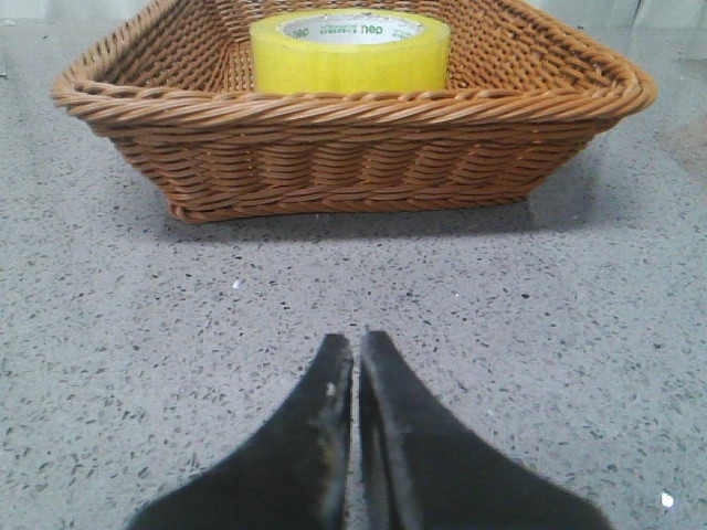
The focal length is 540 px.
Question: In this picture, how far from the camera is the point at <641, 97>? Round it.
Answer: Roughly 21 centimetres.

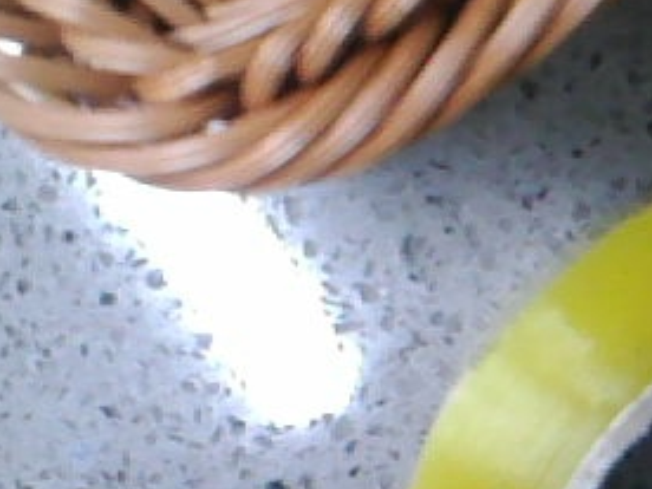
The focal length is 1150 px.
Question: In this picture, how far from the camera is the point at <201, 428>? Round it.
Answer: Roughly 17 centimetres.

